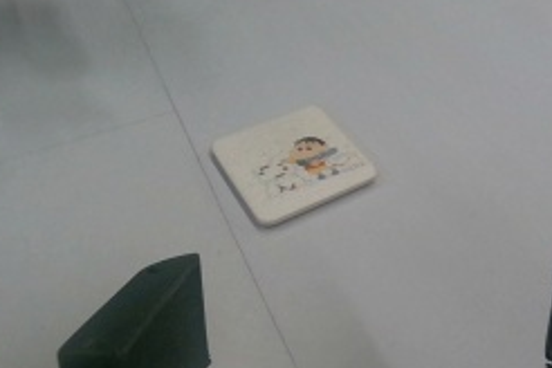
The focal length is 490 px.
Give your best guess for how wide the cartoon card is.
Answer:
56 millimeters
camera to the cartoon card distance pls
Answer:
212 millimeters
